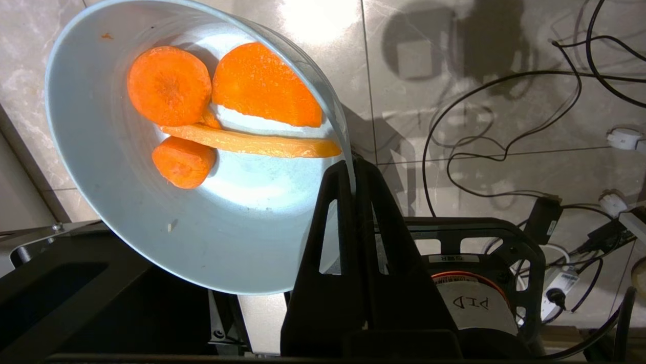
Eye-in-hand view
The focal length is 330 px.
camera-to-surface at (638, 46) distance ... 63 centimetres.
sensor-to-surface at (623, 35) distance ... 62 centimetres.
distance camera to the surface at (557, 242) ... 86 centimetres.
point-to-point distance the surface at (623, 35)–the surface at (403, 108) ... 43 centimetres.
